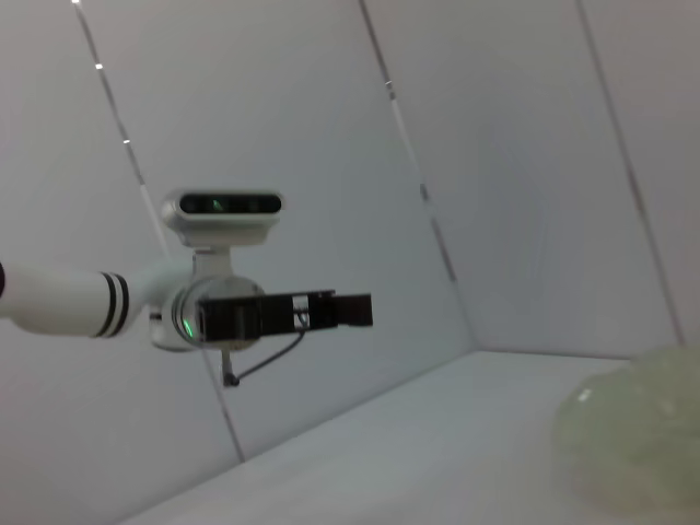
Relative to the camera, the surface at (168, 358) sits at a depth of 92.0 centimeters.
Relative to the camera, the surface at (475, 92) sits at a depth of 86.3 centimeters.
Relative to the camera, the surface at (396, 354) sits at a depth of 103.5 centimeters.
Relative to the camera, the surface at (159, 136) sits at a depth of 92.5 centimeters.
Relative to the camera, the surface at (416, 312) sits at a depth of 104.7 centimeters.
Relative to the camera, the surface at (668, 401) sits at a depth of 55.9 centimeters.
